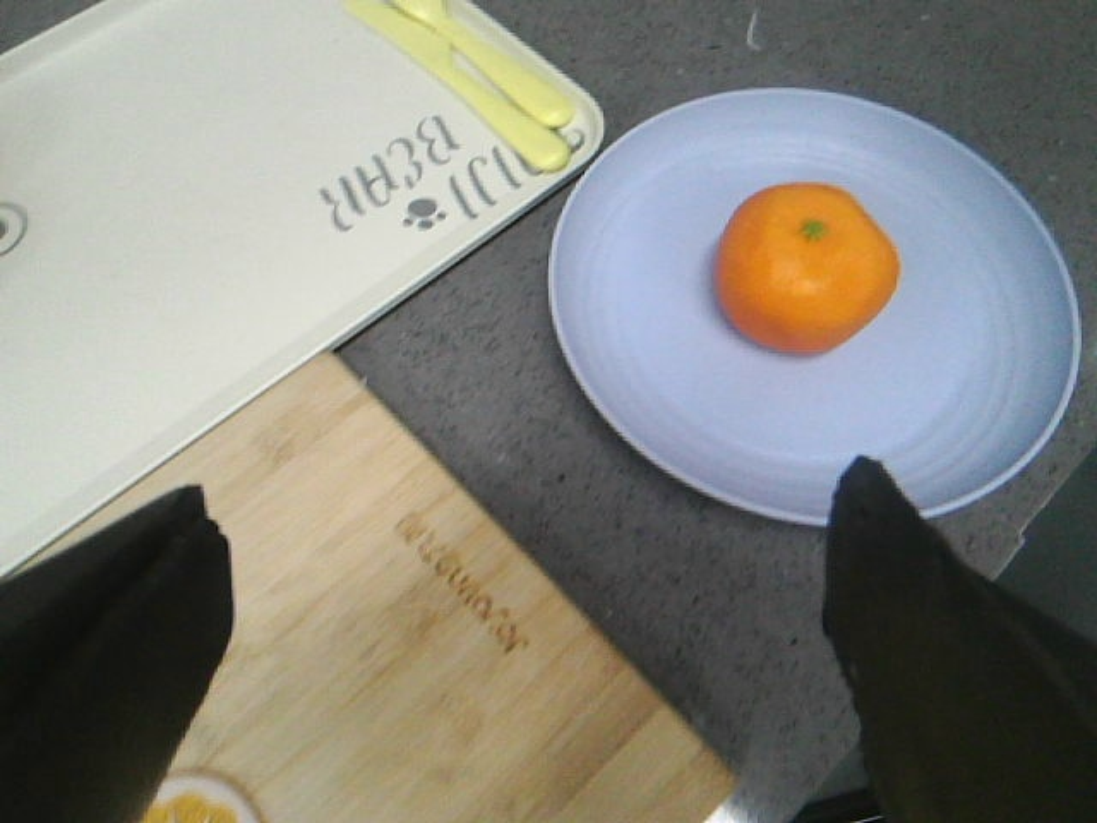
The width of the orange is 2.7 in.
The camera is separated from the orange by 13.0 in.
